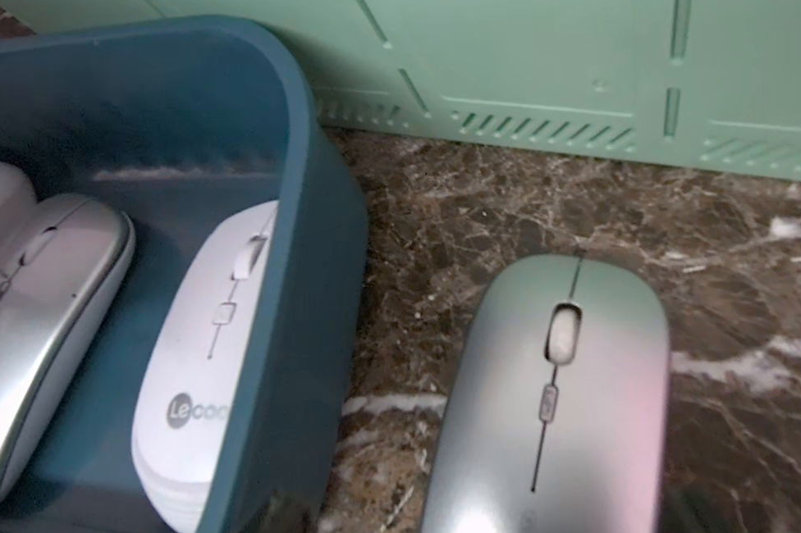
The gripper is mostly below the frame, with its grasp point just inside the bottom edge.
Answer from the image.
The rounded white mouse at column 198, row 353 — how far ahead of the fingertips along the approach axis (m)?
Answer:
In the gripper's forward direction, the gap from the tips to the rounded white mouse at column 198, row 353 measures 0.065 meters.
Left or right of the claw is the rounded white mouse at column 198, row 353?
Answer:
To bring the tool in line with the rounded white mouse at column 198, row 353, nudge it left.
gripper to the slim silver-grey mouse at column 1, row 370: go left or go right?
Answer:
With respect to the fingers, the slim silver-grey mouse at column 1, row 370 is located on the left.
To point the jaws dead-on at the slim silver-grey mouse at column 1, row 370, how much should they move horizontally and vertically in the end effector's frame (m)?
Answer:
Aligning the claw with the slim silver-grey mouse at column 1, row 370 in the gripper's own frame takes 0.163 meters to the left and 0.042 meters down.
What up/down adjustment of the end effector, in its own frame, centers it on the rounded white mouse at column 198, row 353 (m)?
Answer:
The gripper's vertical error to the rounded white mouse at column 198, row 353, expressed in its own frame, is 0.020 meters down.
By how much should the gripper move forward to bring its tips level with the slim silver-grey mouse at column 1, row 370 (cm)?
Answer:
Along the gripper's pointing direction, the slim silver-grey mouse at column 1, row 370 lies ahead of the fingertips by 8.2 centimeters.
